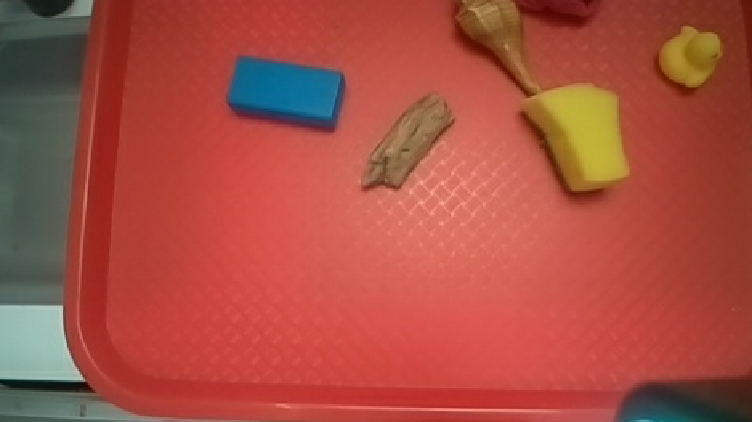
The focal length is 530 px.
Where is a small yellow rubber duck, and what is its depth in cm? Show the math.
Location: (688, 58)
Edges: (676, 82), (701, 32)
Size in pixels = sqrt((701 - 676)^2 + (82 - 32)^2) = 56 px
Physical size ≈ 2.9 cm
Depth = focal length * physical size / size in pixels = 530 * 2.9 / 56 = 27.4 cm
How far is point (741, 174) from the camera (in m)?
0.30
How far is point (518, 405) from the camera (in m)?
0.28
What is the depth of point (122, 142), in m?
0.30
